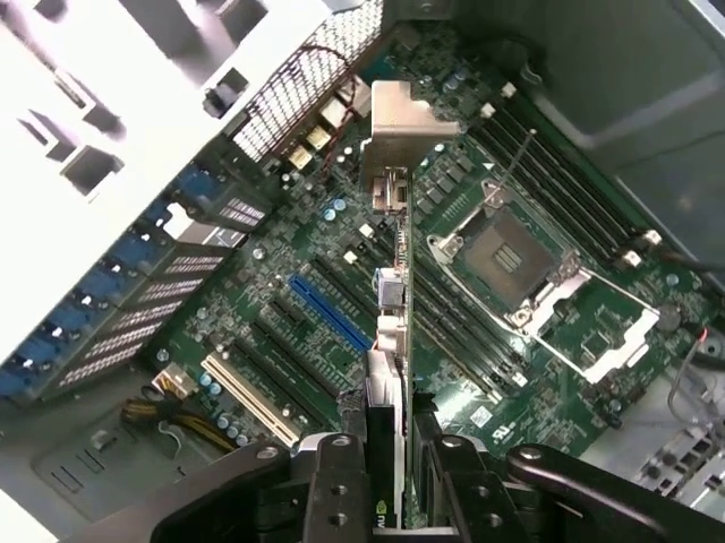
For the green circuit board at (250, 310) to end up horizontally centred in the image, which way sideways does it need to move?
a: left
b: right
b: right

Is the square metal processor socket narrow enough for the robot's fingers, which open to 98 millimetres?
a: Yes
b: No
a: Yes

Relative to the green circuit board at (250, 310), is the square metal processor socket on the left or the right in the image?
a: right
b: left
a: right

